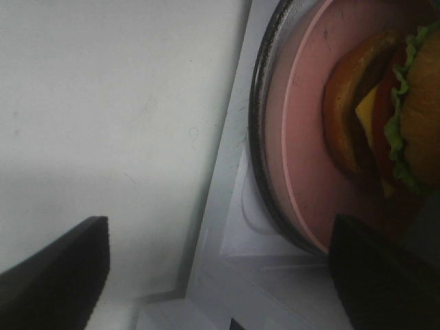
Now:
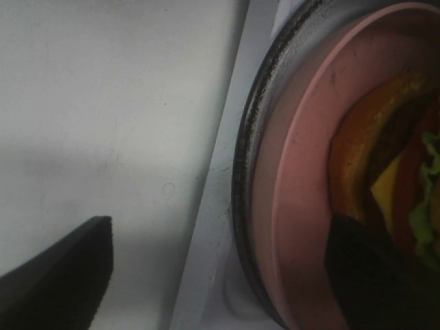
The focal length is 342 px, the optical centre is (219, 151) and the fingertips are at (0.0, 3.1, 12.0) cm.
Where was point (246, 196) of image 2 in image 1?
[259, 126]
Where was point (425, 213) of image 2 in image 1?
[396, 125]
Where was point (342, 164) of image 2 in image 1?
[334, 100]
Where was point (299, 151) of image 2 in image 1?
[300, 92]
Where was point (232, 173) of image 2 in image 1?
[248, 108]
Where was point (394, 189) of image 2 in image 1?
[373, 109]
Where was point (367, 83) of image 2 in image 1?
[352, 39]
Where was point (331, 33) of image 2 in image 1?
out of view
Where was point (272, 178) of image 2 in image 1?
[280, 112]
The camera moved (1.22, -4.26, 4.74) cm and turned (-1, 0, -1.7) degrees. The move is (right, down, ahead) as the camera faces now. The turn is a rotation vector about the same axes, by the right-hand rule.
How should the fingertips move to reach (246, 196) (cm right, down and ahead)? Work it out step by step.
Match in image 1: (259, 126)
Lens distortion: small
Without the rotation = (259, 126) rotated by (1, 0, 1.7) degrees = (260, 121)
Shift in y = 121 - 196 = -75 px
Pixels from centre = 121 - 151 = -30 px
Depth = (focal length × move down - pixels from centre × move ahead) / shift = (342 × (-4.26) - (-30) × 4.74) / (-75) = (-1456.92 - (-142.2)) / (-75) = -1314.72 / (-75) = 17.5 cm
Right of the camera = (x - centre x) × depth / focal length = (246 - 219) × 17.5 / 342 = 1.4 cm
Down from the camera = (y - centre y) × depth / focal length = (196 - 151) × 17.5 / 342 = 2.3 cm
From the fingertips = (right, down, depth) - fingertips = (1.4, 2.3, 17.5) - (0.0, 3.1, 12.0) = (1.4, -0.8, 5.5) cm
Between the fingers? no
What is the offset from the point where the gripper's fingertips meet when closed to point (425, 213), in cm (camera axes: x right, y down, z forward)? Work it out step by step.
Match in image 1: (396, 125)
Lens distortion: small
Without the rotation = (396, 125) rotated by (1, 0, 1.7) degrees = (397, 124)
Shift in y = 124 - 213 = -89 px
Pixels from centre = 124 - 151 = -27 px
Depth = (focal length × move down - pixels from centre × move ahead) / shift = (342 × (-4.26) - (-27) × 4.74) / (-89) = (-1456.92 - (-127.98)) / (-89) = -1328.94 / (-89) = 14.9 cm
Right of the camera ≈ 8.8 cm
Down from the camera ≈ 2.6 cm
From the fingertips = (right, down, depth) - fingertips = (8.8, 2.6, 14.9) - (0.0, 3.1, 12.0) = (8.8, -0.5, 2.9) cm
Between the fingers? no
